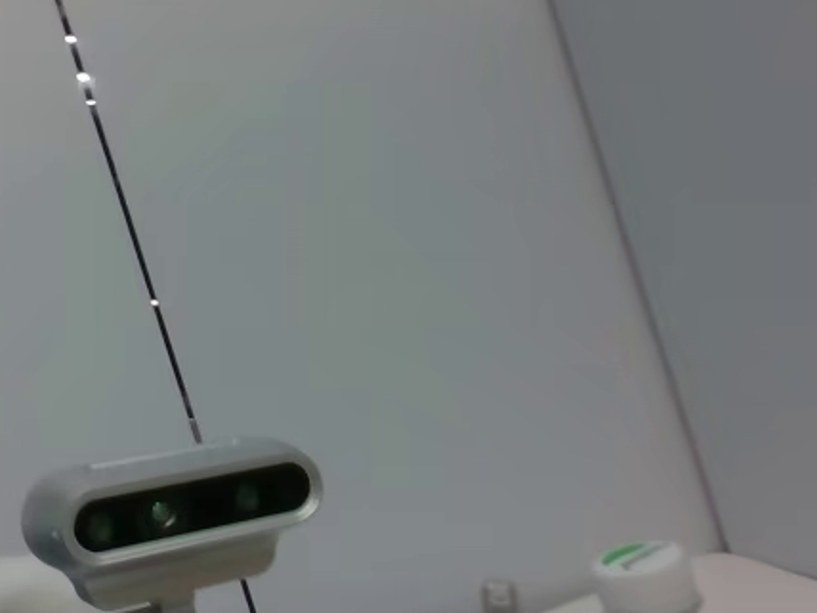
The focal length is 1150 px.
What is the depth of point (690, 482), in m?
0.88
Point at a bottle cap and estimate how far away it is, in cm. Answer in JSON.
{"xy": [644, 581], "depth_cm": 38.3}
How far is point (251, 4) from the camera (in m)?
0.84
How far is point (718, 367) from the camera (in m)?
0.81
